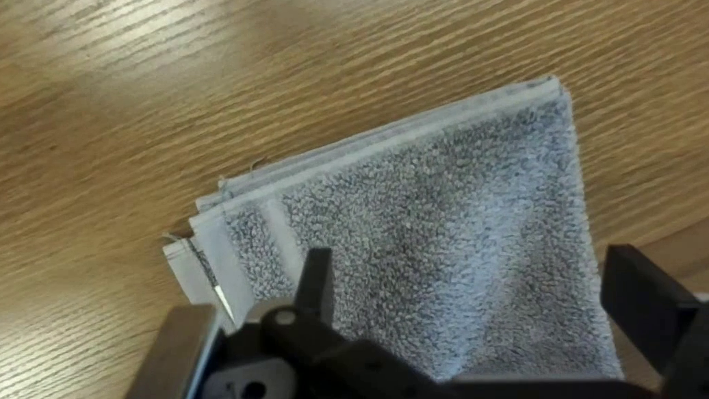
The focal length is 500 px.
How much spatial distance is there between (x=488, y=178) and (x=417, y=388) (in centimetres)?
15.3

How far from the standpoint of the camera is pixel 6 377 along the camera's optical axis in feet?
0.87

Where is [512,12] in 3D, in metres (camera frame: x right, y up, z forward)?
(0.068, 0.081, 0.214)

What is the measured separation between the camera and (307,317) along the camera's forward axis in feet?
0.38

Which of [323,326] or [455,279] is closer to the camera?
[323,326]

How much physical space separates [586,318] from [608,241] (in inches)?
1.53

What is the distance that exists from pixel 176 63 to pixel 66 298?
0.13 meters

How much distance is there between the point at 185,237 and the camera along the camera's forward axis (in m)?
0.24

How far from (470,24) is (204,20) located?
11.4 cm

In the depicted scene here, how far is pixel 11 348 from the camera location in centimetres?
26.1

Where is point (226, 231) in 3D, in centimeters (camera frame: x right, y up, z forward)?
(-5.8, -1.5, 23.1)

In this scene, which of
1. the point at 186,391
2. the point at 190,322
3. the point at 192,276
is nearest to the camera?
the point at 186,391

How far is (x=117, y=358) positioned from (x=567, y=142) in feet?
0.79

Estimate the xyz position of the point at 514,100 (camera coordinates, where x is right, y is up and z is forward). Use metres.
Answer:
(0.069, 0.043, 0.214)

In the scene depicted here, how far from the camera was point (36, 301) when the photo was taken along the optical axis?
0.834 ft

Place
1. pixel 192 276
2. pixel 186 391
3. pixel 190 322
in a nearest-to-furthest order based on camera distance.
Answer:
pixel 186 391 → pixel 190 322 → pixel 192 276

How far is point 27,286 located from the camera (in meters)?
0.25

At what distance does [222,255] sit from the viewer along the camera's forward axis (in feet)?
0.77

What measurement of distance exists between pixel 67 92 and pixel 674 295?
245 mm

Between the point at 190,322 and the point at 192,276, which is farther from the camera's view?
the point at 192,276

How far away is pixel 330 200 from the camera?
0.23m

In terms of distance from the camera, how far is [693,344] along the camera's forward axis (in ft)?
0.30

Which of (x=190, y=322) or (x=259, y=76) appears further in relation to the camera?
(x=259, y=76)
